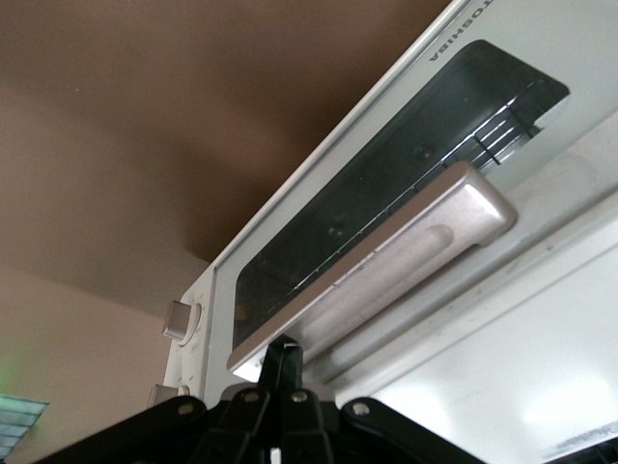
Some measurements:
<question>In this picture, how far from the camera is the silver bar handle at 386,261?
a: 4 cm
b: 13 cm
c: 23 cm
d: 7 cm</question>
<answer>b</answer>
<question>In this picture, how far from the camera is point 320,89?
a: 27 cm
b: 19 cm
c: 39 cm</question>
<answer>a</answer>
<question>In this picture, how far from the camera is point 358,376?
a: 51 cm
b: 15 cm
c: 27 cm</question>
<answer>b</answer>
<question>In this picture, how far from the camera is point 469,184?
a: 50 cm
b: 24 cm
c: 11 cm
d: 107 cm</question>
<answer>c</answer>
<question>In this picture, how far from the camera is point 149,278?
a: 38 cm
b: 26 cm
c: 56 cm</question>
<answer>a</answer>
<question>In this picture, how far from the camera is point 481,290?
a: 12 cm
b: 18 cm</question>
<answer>a</answer>
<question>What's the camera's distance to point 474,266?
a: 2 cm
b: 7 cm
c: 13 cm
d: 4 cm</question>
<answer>c</answer>
